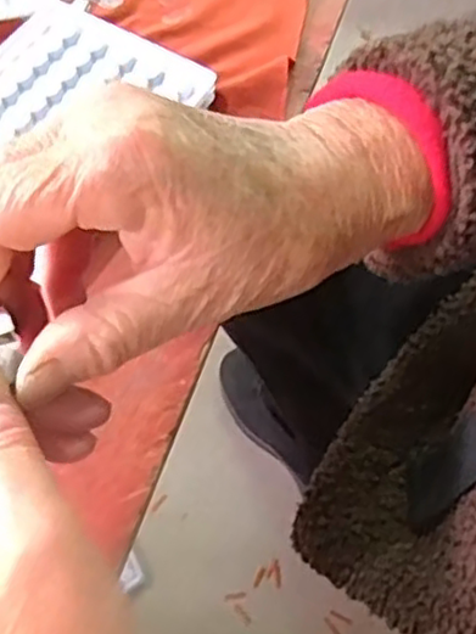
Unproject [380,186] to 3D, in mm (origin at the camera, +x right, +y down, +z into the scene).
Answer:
(44, -40, 250)

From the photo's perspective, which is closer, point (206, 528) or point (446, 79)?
point (446, 79)

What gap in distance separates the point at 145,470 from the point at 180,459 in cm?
56.4

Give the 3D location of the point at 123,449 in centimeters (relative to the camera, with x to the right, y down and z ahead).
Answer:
(-4.2, 4.9, 29.6)

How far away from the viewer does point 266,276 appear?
0.232 metres

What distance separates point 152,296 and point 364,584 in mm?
217

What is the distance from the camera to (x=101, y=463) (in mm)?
291

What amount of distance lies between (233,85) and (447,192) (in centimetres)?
16.1

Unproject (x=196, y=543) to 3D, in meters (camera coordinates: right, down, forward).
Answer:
(-0.042, 0.228, 0.819)

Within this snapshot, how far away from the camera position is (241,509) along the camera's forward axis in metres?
0.843

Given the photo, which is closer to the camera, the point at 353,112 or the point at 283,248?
the point at 283,248

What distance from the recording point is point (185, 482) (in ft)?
2.765

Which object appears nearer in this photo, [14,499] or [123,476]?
[14,499]

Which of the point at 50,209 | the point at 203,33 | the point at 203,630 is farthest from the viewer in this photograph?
the point at 203,630

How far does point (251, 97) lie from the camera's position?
0.381 meters

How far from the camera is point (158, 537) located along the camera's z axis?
2.666 feet

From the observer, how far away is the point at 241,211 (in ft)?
0.719

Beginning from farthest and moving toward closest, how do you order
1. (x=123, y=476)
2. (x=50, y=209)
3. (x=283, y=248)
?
(x=123, y=476) > (x=283, y=248) > (x=50, y=209)

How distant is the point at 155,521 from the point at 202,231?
2.118 ft

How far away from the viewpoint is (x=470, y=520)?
1.136 feet

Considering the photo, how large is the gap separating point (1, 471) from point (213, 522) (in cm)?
66.7

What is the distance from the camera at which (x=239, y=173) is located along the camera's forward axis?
0.718 feet
